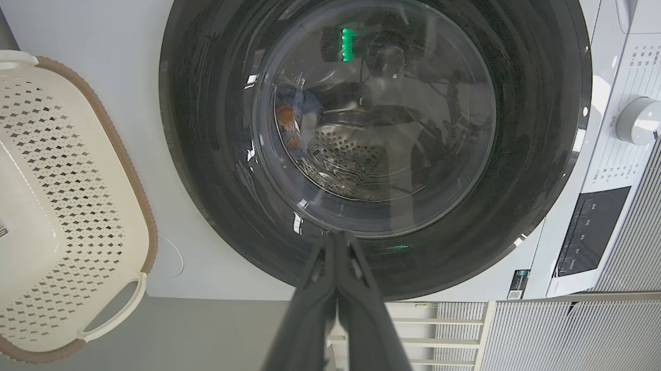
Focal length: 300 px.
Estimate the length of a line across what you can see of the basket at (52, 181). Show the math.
Actual size ≈ 30.6 cm
Edges: (52, 60), (52, 361)
Size in pixels = 361 − 60 = 301 px
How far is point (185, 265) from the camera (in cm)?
51.1
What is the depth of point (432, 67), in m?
0.344
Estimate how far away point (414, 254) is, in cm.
40.0
